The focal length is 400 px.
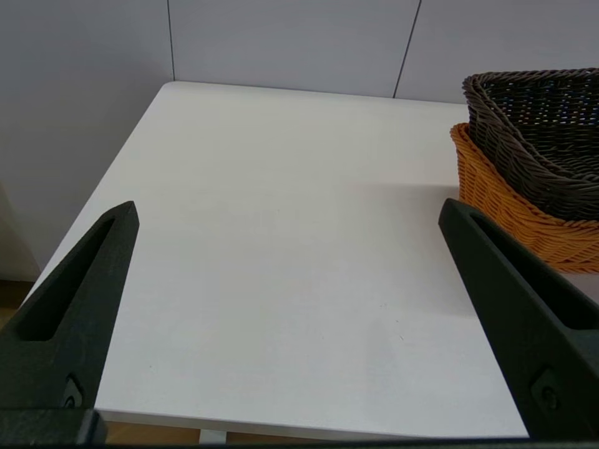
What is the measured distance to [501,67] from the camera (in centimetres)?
71.5

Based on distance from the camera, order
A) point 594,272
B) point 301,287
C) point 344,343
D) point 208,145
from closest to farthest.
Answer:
1. point 344,343
2. point 301,287
3. point 594,272
4. point 208,145

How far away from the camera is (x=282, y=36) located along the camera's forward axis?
2.165 ft

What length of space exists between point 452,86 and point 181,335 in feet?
2.118

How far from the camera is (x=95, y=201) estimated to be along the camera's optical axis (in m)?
0.428

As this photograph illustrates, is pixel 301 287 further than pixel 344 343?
Yes

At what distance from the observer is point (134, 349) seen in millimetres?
303

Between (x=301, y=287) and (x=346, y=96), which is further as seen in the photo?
(x=346, y=96)

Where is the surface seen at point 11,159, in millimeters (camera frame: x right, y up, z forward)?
(-605, 136, 793)

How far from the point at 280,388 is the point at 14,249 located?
1023 mm

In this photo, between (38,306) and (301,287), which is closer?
(38,306)

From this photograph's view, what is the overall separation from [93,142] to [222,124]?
34.1cm

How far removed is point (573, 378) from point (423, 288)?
32.9 centimetres

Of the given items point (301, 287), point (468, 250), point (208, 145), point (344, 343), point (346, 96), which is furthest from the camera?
point (346, 96)

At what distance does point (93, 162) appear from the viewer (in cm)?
80.2

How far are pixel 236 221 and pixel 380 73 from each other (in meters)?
0.431

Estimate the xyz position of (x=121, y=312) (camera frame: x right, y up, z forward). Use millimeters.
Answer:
(-150, -74, 325)

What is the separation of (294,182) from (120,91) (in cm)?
42.0

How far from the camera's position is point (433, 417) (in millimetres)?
298

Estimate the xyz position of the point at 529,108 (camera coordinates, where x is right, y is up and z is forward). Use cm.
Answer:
(26.9, 13.7, 49.7)

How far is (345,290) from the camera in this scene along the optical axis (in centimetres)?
38.0

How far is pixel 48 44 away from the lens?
641 mm

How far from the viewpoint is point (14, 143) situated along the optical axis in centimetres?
76.5
